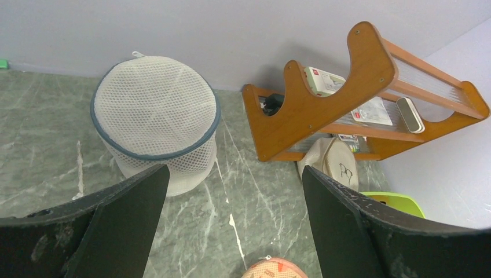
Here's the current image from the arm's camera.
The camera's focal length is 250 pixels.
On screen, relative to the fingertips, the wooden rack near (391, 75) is higher.
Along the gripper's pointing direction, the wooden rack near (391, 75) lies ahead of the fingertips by 188 millimetres.
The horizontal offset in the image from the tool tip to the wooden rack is 192 millimetres to the right.
